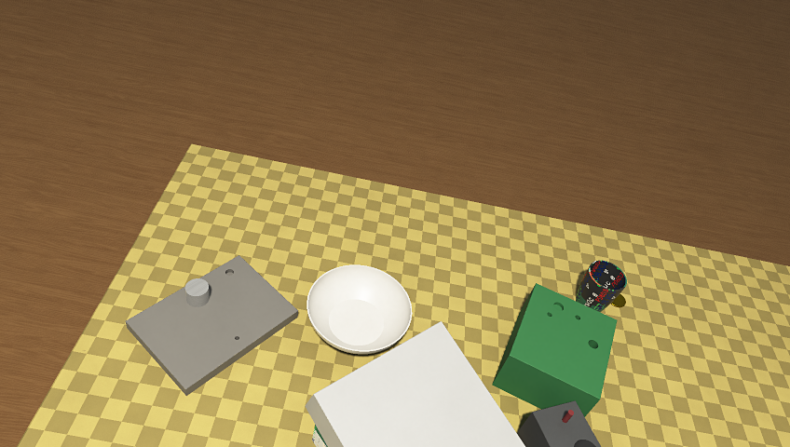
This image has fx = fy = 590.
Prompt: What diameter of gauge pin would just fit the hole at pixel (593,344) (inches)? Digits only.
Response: 0.4

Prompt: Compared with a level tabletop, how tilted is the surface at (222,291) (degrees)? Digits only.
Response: 0

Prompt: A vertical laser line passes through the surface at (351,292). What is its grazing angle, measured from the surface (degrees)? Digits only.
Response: 54

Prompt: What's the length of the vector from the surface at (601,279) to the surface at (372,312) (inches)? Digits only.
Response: 11.6

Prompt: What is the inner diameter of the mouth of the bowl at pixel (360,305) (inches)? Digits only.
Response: 4.4

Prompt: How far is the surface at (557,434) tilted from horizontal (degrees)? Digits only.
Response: 0

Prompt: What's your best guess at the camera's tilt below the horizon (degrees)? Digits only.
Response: 44

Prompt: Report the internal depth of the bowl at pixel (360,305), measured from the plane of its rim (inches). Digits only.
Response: 1.2

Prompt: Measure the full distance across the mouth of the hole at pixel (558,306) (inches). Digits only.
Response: 0.5

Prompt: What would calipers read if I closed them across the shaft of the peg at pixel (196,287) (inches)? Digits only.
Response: 0.9

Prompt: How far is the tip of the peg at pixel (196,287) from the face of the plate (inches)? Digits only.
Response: 0.8

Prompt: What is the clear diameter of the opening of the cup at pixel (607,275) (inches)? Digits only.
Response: 1.7

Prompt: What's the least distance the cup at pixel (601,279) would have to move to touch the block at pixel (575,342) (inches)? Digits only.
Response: 1.7

